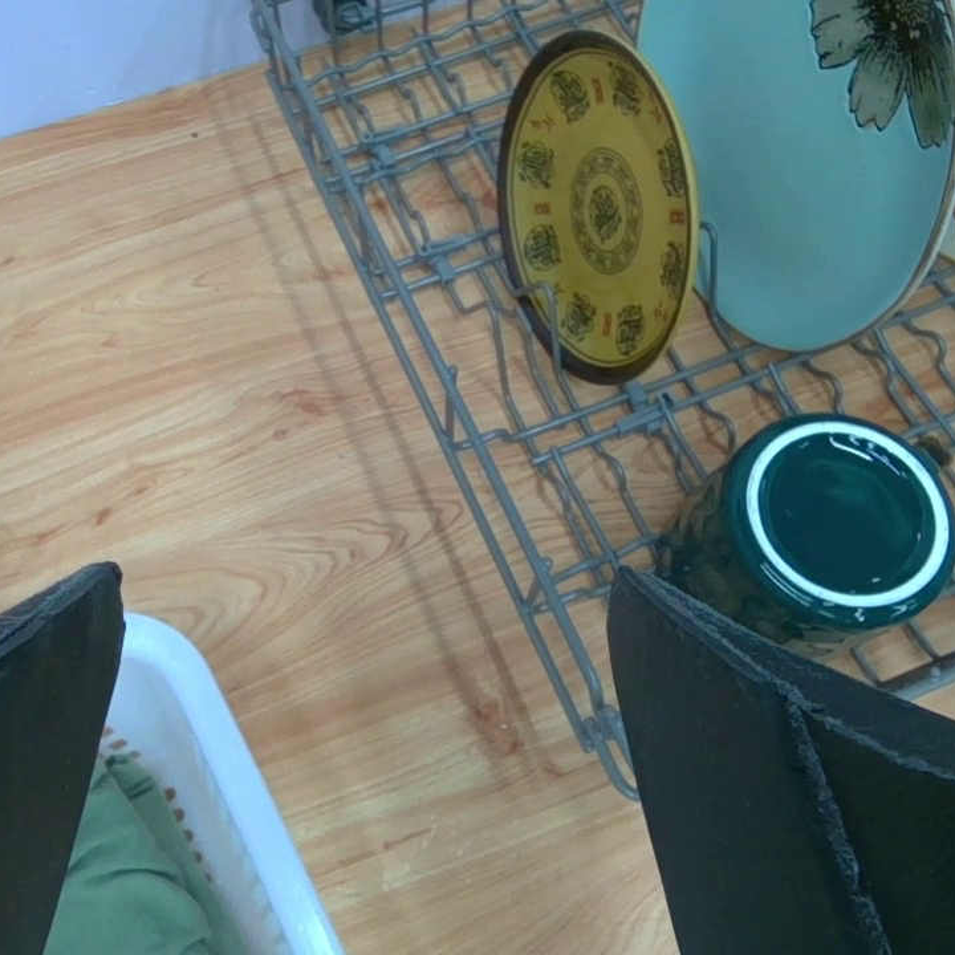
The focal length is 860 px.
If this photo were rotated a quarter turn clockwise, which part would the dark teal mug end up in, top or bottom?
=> bottom
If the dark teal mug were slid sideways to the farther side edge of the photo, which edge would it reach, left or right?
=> left
